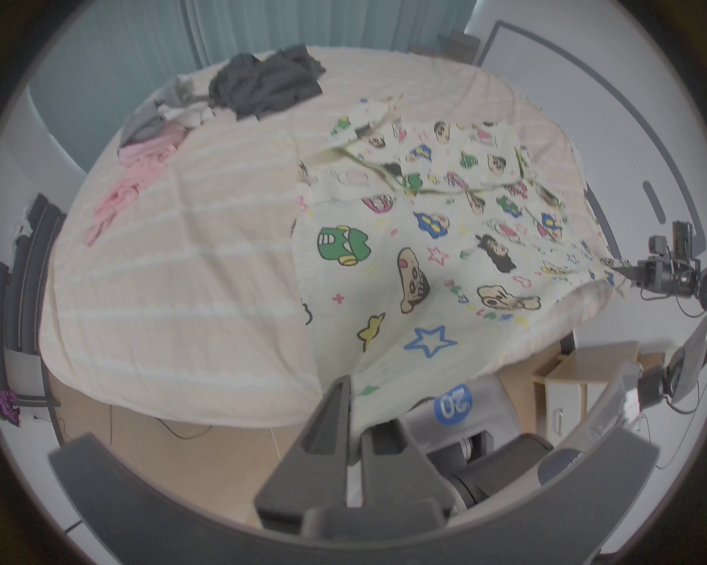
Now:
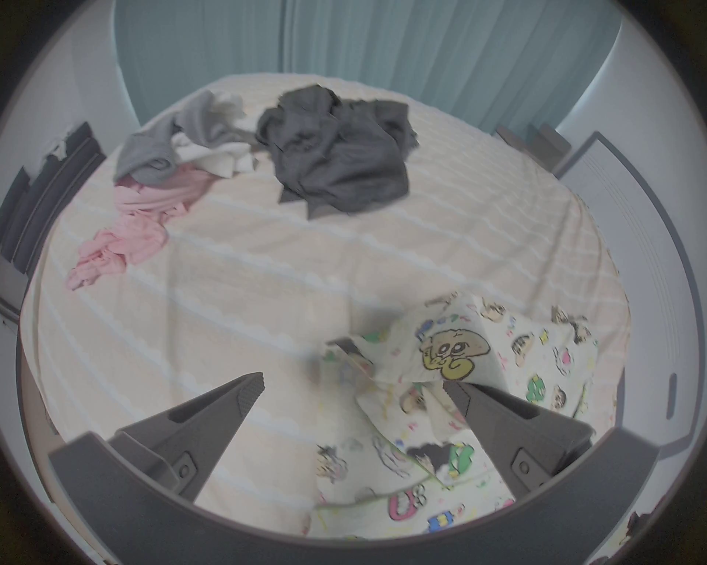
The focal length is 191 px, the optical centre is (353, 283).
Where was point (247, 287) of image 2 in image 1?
[229, 154]
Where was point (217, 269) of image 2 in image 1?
[207, 157]
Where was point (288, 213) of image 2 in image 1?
[244, 122]
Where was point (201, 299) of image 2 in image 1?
[201, 171]
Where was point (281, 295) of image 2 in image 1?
[251, 148]
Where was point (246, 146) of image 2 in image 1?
[206, 103]
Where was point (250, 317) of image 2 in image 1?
[235, 163]
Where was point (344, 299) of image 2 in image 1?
[289, 136]
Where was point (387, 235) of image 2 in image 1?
[310, 111]
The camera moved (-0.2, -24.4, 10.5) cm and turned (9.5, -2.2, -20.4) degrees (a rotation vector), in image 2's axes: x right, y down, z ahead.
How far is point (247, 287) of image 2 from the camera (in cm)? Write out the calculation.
Same point in image 1: (229, 154)
Lens distortion: too large to triangulate
Estimated depth: about 19.7 cm
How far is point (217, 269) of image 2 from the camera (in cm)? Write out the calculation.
Same point in image 1: (207, 157)
Lens distortion: too large to triangulate
Estimated depth: about 19.9 cm
